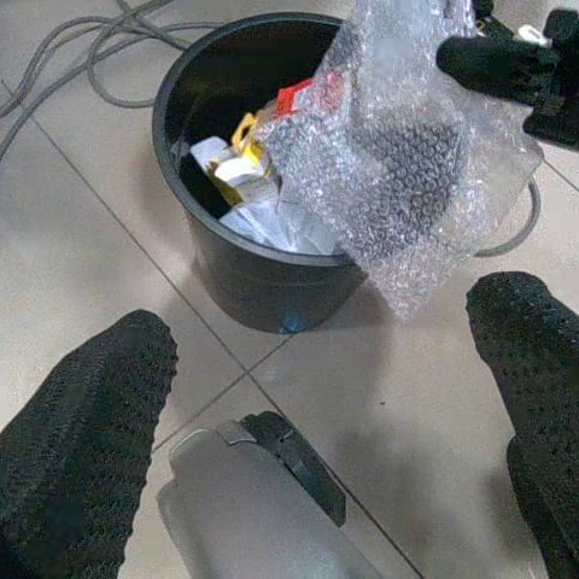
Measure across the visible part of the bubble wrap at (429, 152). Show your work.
True size ≈ 18.1 cm
Edges: (329, 50), (498, 223)
Size in pixels = √((498 − 329)² + (223 − 50)²) = 242 px
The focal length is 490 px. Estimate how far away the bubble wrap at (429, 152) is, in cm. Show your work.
Distance from the camera = focal length × true size / size in pixels = 490 × 18.1 / 242 = 36.6 cm
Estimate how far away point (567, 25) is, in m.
0.264
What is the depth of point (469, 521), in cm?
56.9
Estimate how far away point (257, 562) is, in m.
0.188
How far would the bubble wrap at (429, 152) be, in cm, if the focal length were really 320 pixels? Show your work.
Distance from the camera = focal length × true size / size in pixels = 320 × 18.1 / 242 = 23.9 cm
